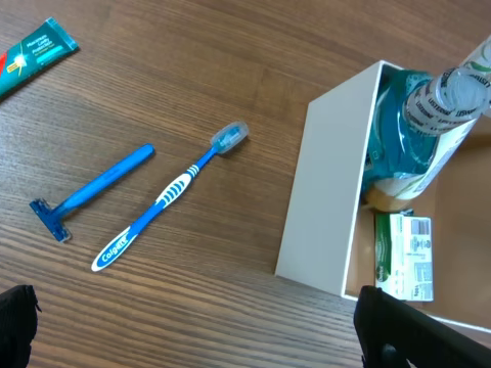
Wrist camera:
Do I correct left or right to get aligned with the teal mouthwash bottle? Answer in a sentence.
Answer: To reach the teal mouthwash bottle, the hand has to go right.
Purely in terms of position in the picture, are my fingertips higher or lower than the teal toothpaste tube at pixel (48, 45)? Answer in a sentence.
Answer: The fingertips are lower in the picture.
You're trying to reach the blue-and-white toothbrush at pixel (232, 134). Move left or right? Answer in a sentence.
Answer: Aligning the TCP with the blue-and-white toothbrush requires a shift to the right.
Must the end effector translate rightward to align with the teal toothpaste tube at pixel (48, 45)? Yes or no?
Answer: no
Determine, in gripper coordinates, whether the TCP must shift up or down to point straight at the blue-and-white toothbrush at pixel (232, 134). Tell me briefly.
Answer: Shift down.
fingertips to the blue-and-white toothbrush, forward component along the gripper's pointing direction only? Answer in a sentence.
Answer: Ignoring sideways offset, the blue-and-white toothbrush is ahead of the fingertips along the gripper's axis by 8.9 in.
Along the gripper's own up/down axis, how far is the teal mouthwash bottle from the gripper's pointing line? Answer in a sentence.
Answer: In end-effector coordinates, the vertical delta from the gripper's pointing axis to the teal mouthwash bottle is 1.1 in up.
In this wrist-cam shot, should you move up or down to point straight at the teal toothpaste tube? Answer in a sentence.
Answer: Seen from the hand camera, aiming at the teal toothpaste tube calls for a shift up.
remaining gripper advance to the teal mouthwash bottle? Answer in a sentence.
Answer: The remaining forward travel before the fingers are even with the teal mouthwash bottle is 5.3 in.
